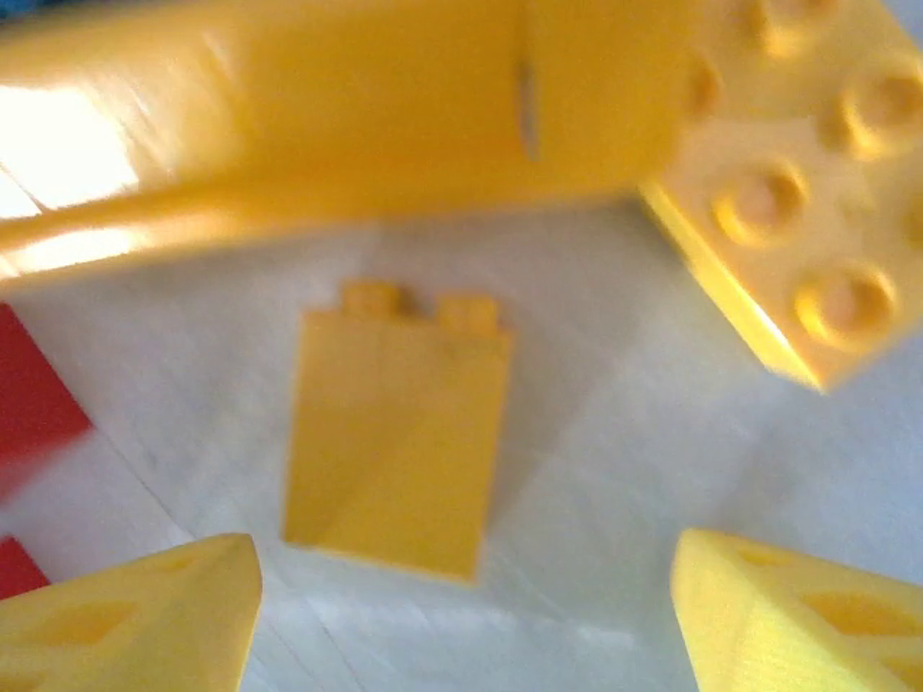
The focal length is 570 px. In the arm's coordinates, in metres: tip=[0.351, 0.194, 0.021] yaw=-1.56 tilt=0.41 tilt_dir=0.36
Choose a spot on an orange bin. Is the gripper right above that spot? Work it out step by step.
Orange bin: at (289, 116)
Going straight down, the gripper lands at: (463, 561)
Offset right in the picture ≈ -0.012 m
Offset up in the picture ≈ 0.061 m
Picture right, in the arm's axes = (cos(yaw), sin(yaw)) = (cos(-1.56), sin(-1.56)) = (0.011, -1.000)
Picture up, in the arm's axes = (-sin(yaw), cos(yaw)) = (1.000, 0.011)
Move = offset right · picture right + offset up · picture up = -0.012 · (0.011, -1.000) + 0.061 · (1.000, 0.011) = (0.061, 0.013) m
Goal = tip + move = (0.351, 0.194) + (0.061, 0.013) = (0.412, 0.207) m
Length of the move = √(0.061² + 0.013²) = 0.062 m
Lined up (within 0.02 m)? 0.062 ≥ 0.02, so no
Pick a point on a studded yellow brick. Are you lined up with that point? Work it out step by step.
Studded yellow brick: at (786, 188)
Going straight down, the gripper lands at: (463, 561)
Offset right in the picture ≈ 0.043 m
Offset up in the picture ≈ 0.056 m
Picture right, in the arm's axes = (cos(yaw), sin(yaw)) = (cos(-1.56), sin(-1.56)) = (0.011, -1.000)
Picture up, in the arm's axes = (-sin(yaw), cos(yaw)) = (1.000, 0.011)
Move = offset right · picture right + offset up · picture up = 0.043 · (0.011, -1.000) + 0.056 · (1.000, 0.011) = (0.056, -0.042) m
Goal = tip + move = (0.351, 0.194) + (0.056, -0.042) = (0.407, 0.152) m
Length of the move = √(0.056² + (-0.042)²) = 0.070 m
Lined up (within 0.02 m)? 0.070 ≥ 0.02, so no
